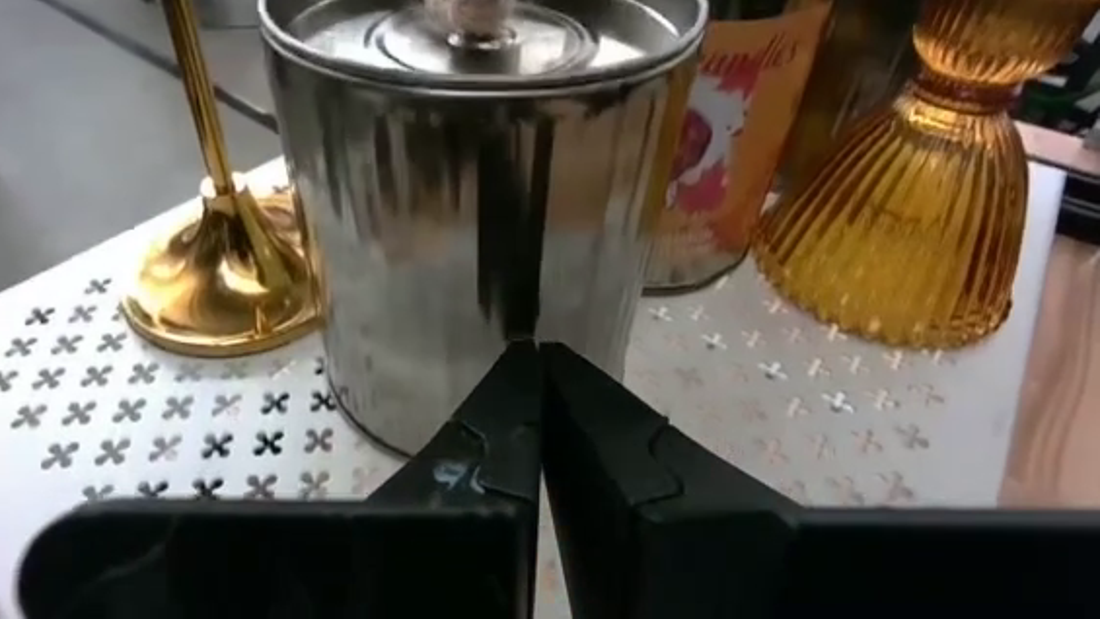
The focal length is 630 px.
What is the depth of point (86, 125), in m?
2.242
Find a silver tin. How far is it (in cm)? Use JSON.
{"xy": [479, 162], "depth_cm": 9.1}
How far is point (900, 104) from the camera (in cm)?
16.1
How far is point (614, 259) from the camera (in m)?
0.112
